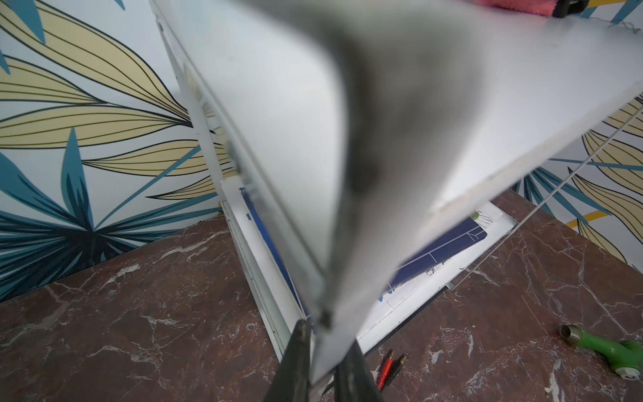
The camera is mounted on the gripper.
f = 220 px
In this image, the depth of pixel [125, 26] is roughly 26.3 centimeters.
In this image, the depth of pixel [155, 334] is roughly 32.5 centimeters.
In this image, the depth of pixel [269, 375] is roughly 30.2 centimeters.
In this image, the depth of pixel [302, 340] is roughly 6.4 centimeters.
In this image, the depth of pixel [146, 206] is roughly 39.6 centimeters.
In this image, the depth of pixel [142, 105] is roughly 31.3 centimeters.
